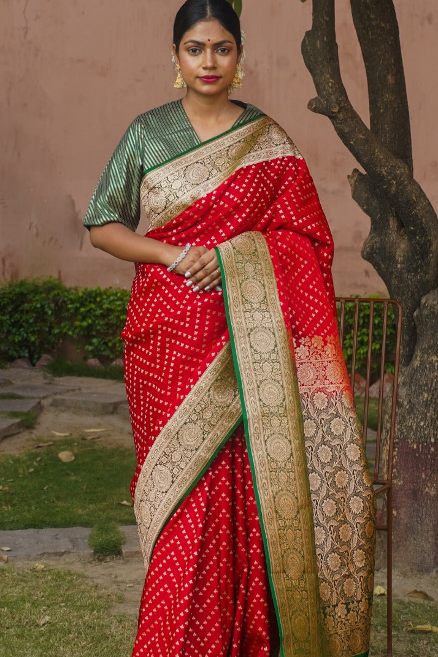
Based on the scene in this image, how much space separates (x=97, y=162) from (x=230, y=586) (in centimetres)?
646

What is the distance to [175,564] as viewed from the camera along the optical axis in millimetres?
3159

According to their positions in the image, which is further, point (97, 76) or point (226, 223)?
point (97, 76)

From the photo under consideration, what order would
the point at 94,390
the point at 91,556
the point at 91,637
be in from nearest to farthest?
the point at 91,637, the point at 91,556, the point at 94,390

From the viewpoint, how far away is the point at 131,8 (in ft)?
29.8

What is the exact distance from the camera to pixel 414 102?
841 centimetres

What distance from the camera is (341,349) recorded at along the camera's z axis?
3365 mm

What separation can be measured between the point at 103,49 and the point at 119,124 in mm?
644

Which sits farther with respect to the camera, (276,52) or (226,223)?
(276,52)

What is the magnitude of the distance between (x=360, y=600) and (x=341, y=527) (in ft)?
0.73

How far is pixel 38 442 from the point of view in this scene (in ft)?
22.8

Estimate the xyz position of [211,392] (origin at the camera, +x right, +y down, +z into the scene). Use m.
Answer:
(-0.02, 0.19, 3.20)

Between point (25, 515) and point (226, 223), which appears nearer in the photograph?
point (226, 223)

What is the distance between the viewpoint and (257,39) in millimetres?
8783

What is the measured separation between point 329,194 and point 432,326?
13.9 feet

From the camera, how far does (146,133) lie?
11.1 feet

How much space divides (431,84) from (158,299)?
5.69 meters

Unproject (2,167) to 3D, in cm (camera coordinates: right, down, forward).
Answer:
(-186, -138, 943)

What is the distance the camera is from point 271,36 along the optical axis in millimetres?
8738

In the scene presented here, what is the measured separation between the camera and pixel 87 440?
23.0 ft

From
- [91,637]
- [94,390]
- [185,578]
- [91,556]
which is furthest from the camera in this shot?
[94,390]

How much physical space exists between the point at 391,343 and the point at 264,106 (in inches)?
84.3

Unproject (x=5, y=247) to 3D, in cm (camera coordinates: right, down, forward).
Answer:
(-184, -70, 948)
